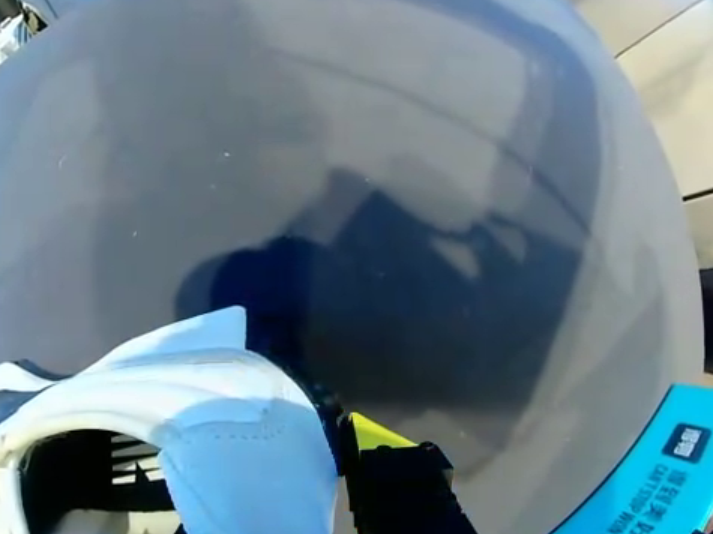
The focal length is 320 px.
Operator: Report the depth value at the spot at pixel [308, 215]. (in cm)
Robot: 15.7 cm
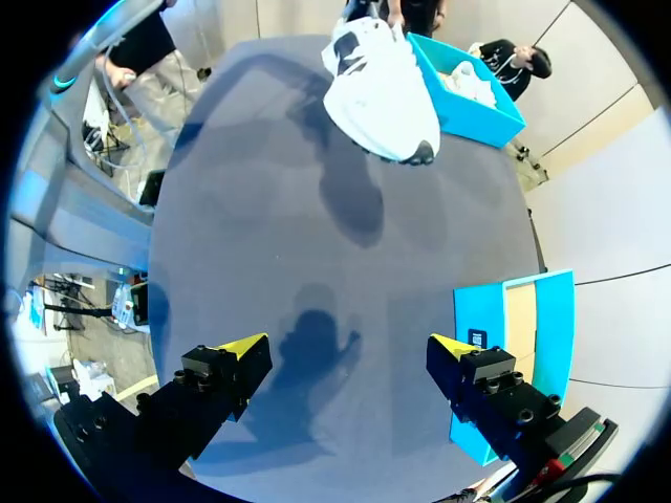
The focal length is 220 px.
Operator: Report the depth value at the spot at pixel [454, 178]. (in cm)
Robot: 46.0 cm
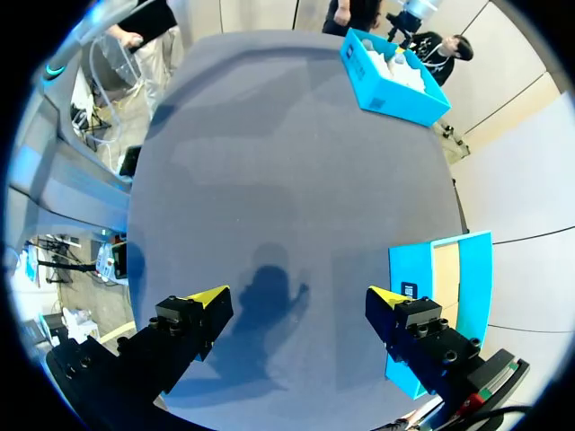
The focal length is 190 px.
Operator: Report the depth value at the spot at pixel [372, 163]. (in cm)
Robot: 44.4 cm
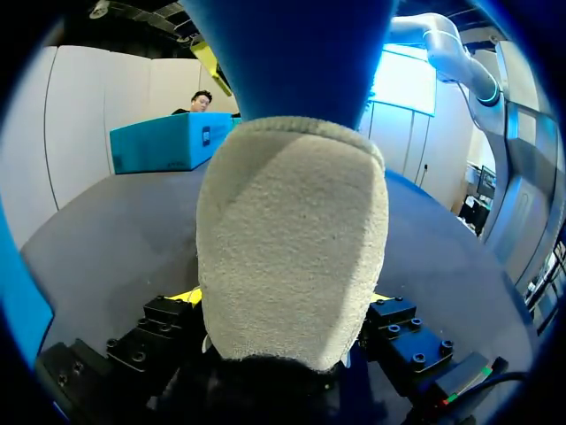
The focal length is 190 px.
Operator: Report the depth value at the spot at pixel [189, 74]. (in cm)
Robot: 186.7 cm
